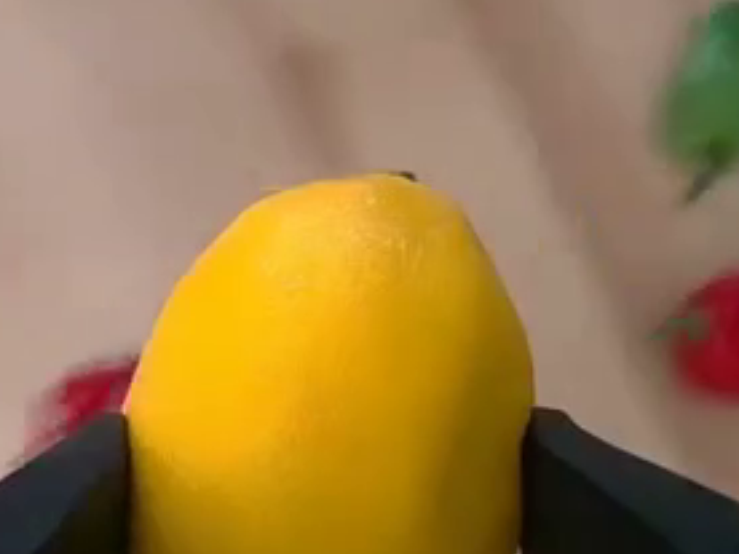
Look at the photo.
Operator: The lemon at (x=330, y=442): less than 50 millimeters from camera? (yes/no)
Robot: no
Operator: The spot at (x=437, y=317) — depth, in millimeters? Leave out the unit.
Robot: 92
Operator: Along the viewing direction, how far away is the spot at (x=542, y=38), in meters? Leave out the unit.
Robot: 0.220
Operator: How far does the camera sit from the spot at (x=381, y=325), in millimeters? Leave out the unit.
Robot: 90
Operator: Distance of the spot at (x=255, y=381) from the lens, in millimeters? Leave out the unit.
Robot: 88
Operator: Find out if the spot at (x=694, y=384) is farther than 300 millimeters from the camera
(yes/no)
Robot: no
